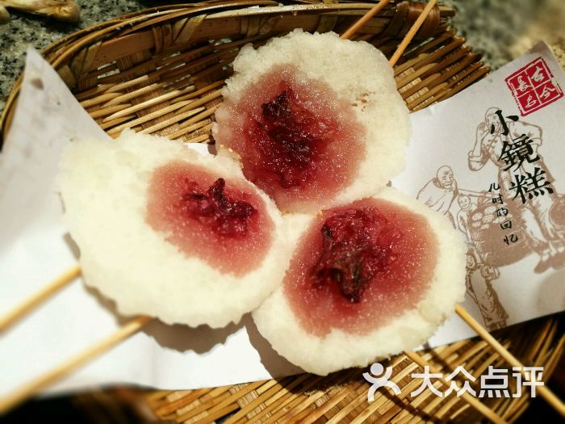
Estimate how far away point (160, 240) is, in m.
0.143
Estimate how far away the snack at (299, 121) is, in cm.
17.8
